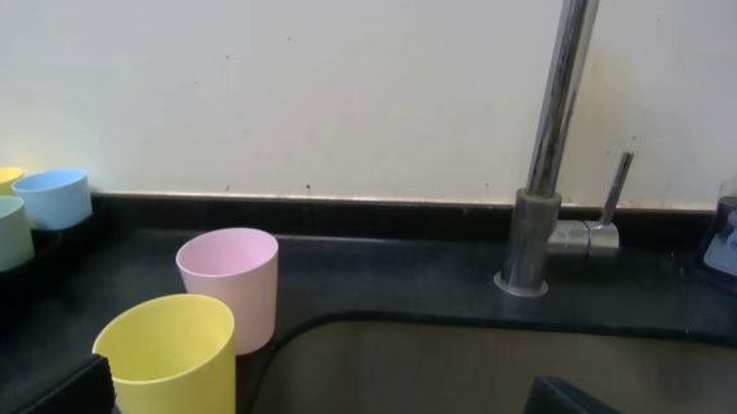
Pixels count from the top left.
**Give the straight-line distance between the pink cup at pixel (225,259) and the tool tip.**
~0.264 metres

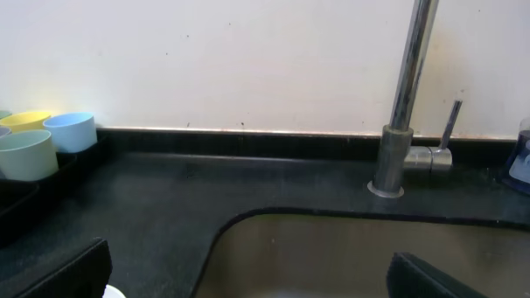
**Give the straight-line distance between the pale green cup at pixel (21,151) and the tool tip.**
~0.418 metres

